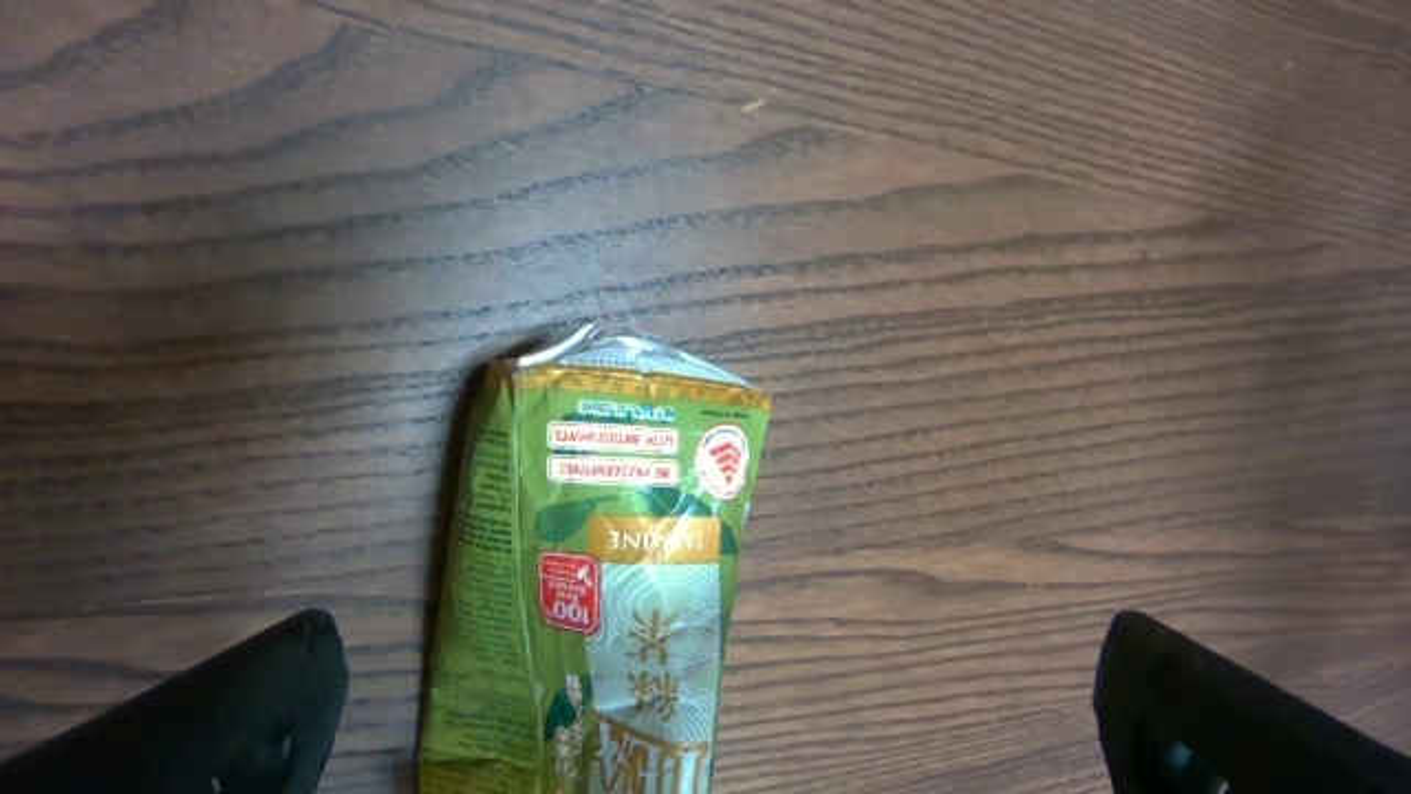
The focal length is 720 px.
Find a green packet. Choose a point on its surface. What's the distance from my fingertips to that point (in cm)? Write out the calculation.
Where the fingertips would meet: pixel (702, 652), depth ≈ 9.5 cm
Green packet: pixel (614, 442), depth ≈ 13.1 cm
Forward = object depth − fingertip depth = 13.1 − 9.5 = 3.6 cm
Right of the fingertips ≈ -1.6 cm
Down from the fingertips ≈ -2.6 cm
Straight-line distance = √(forward² + right² + down²) = √(3.6² + (-1.6)² + (-2.6)²) = 4.7 cm
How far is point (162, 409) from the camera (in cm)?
13.9
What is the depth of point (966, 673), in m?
0.231
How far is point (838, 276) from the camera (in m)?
0.204
